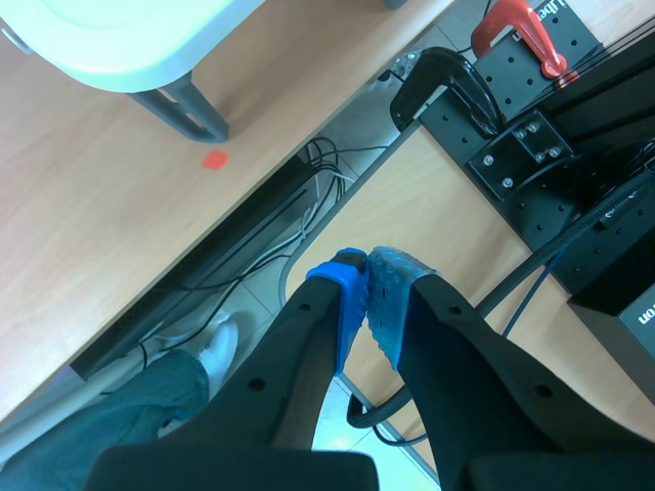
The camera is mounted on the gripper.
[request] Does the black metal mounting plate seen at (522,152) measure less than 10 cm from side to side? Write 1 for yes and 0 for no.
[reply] 1
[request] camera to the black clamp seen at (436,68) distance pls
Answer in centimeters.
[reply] 40.9 cm.
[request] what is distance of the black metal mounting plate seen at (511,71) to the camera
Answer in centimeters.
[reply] 41.0 cm.
